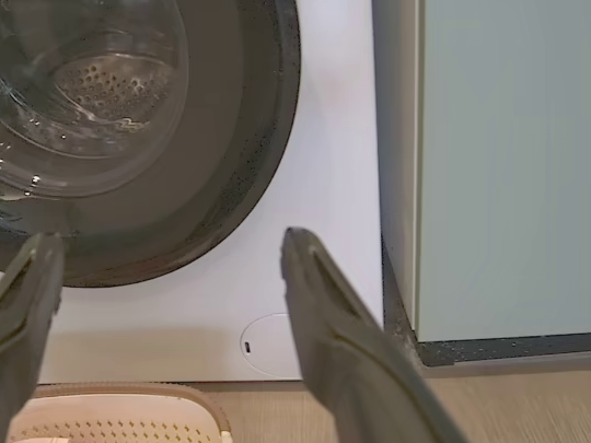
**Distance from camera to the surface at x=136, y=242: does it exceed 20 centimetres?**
yep

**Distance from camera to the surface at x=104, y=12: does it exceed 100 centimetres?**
nope

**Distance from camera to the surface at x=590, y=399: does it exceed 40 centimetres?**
yep

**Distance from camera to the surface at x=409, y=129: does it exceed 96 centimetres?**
nope

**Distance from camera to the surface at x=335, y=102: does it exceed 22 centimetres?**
yep

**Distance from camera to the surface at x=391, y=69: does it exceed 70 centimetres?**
nope

